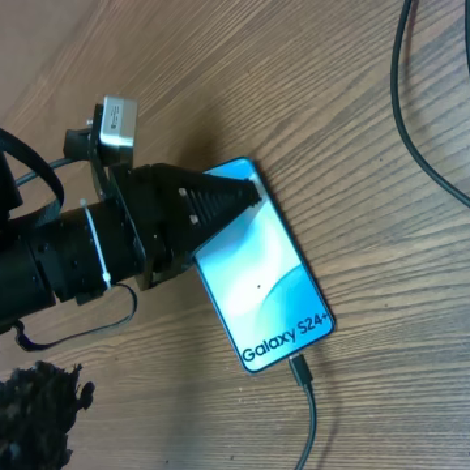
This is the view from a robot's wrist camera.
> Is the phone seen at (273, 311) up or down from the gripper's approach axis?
Down.
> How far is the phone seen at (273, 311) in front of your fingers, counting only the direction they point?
206 millimetres.
